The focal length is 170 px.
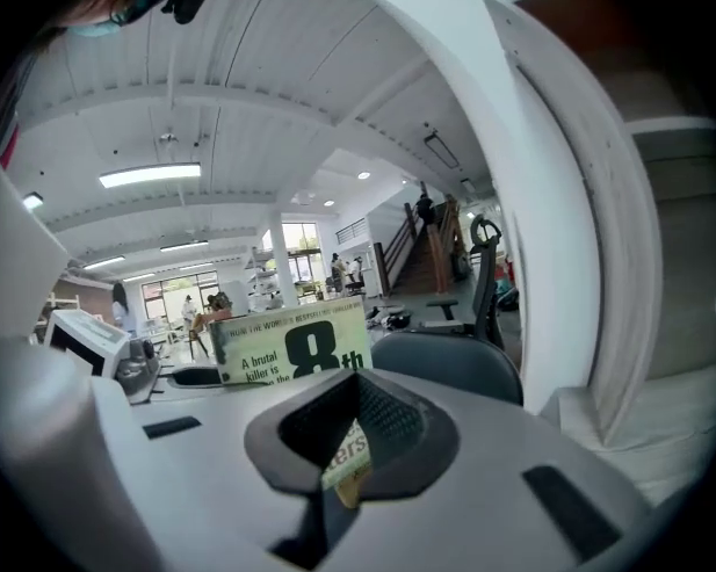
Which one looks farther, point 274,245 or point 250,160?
point 274,245

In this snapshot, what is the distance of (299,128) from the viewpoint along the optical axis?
1594mm

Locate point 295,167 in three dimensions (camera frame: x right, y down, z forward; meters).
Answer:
(-0.942, -1.790, 2.281)

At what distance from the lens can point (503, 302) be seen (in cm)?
146.7

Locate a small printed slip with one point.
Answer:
[347,453]

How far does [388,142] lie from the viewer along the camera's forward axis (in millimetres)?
2052

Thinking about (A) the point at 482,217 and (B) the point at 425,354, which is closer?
(B) the point at 425,354

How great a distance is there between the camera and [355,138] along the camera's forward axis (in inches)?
69.67

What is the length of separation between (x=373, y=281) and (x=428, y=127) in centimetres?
306.0

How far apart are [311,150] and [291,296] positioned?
100.72 inches

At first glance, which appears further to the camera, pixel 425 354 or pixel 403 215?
pixel 403 215

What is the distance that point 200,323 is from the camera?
106.29 inches

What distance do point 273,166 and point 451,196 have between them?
162.98 inches

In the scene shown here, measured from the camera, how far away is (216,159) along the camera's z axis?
158.3 centimetres

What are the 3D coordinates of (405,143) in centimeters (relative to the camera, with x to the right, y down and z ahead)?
(71.9, -214.4, 217.5)

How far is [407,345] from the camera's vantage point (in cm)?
42.1

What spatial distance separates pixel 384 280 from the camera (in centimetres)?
373.9

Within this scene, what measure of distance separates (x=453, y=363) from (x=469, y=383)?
5.2cm
